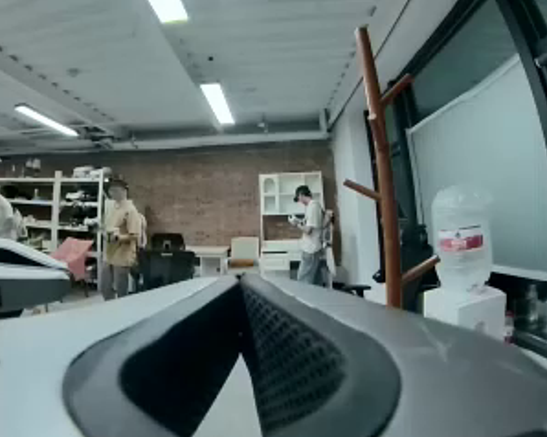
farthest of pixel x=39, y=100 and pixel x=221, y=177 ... pixel x=221, y=177
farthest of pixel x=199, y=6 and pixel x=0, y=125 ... pixel x=0, y=125
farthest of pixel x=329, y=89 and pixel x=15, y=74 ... pixel x=329, y=89
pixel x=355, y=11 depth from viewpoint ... 191cm
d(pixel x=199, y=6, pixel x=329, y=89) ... 231cm
